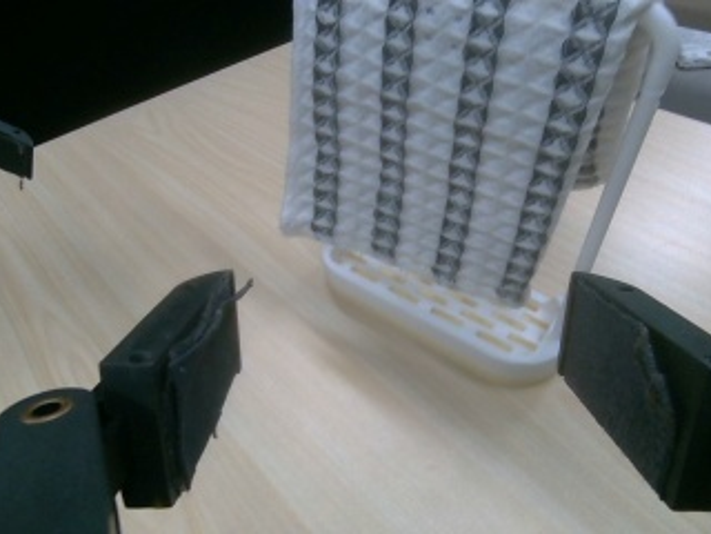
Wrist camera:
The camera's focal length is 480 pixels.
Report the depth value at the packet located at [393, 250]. There isn't a packet in this view.
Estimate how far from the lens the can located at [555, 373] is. I don't see a can.
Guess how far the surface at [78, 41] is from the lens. It's 93.4cm away.
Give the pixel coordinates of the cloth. [452, 123]
